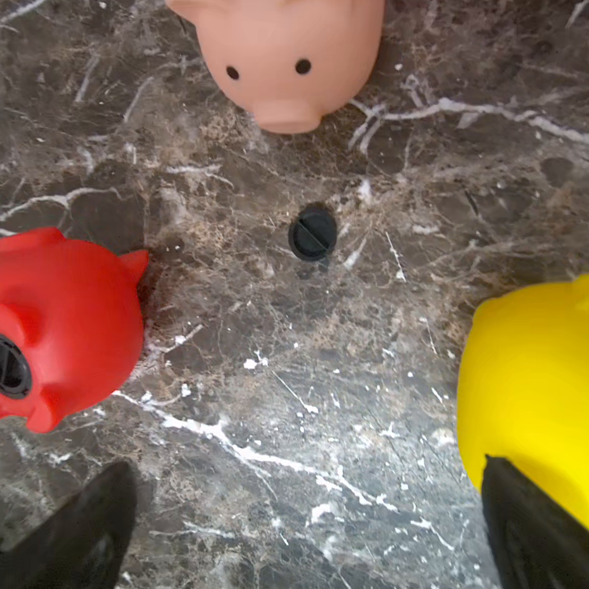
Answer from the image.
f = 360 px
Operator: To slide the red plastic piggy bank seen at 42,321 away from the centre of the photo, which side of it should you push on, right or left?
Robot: right
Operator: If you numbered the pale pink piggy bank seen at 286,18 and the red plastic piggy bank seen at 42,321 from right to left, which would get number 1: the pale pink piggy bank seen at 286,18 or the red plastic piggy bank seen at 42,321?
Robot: the pale pink piggy bank
